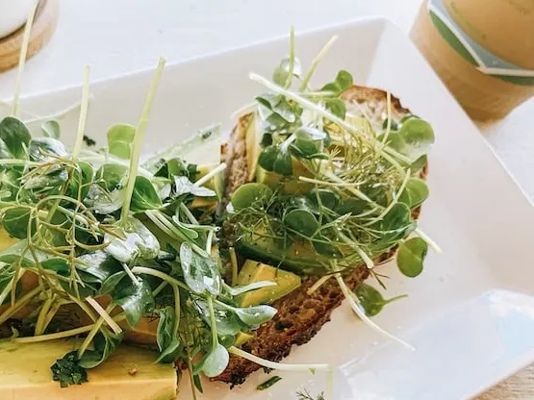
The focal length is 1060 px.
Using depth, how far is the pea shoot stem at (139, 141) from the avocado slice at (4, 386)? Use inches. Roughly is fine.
about 3 in
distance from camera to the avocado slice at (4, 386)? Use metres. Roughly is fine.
about 0.29 m
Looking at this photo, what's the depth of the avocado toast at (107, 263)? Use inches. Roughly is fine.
about 12 in
